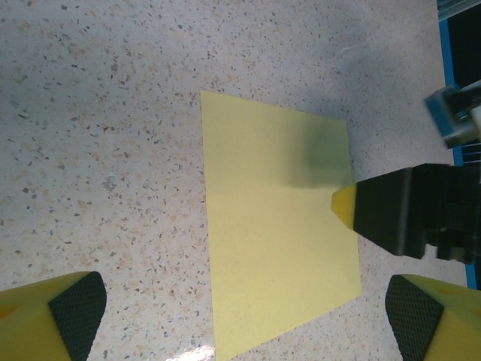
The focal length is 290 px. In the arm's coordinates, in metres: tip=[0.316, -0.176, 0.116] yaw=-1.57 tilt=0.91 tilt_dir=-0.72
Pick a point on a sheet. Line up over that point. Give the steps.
Sheet: at (277, 226)
Where the gripper would land: (129, 259)
Error right in the picture ≈ 0.124 m
Error up in the picture ≈ 0.020 m
Picture right, in the arm's axes = (cos(yaw), sin(yaw)) = (cos(-1.57), sin(-1.57)) = (0.001, -1.000)
Picture up, in the arm's axes = (-sin(yaw), cos(yaw)) = (1.000, 0.001)
Move = error right × picture right + error up × picture up = 0.124 × (0.001, -1.000) + 0.020 × (1.000, 0.001) = (0.020, -0.124) m
Goal = tip + move = (0.316, -0.176) + (0.020, -0.124) = (0.336, -0.300) m
Distance to move = √(0.020² + (-0.124)²) = 0.126 m
Lined up already (within 0.02 m)? 0.126 ≥ 0.02, so no
